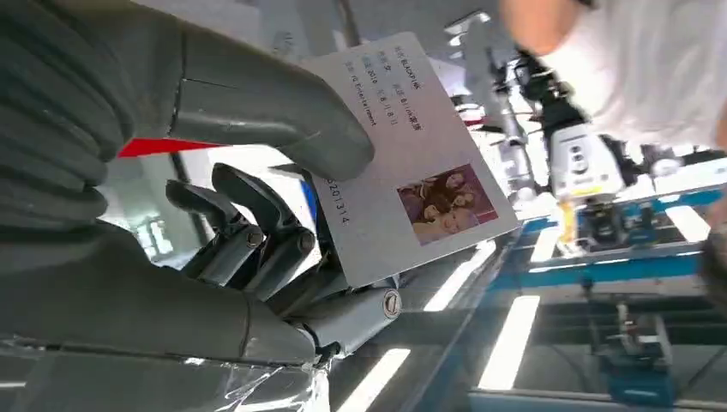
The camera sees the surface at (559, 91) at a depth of 5.7 ft.
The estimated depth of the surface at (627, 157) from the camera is 5.4 ft.
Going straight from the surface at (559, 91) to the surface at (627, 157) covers 1.4 ft.
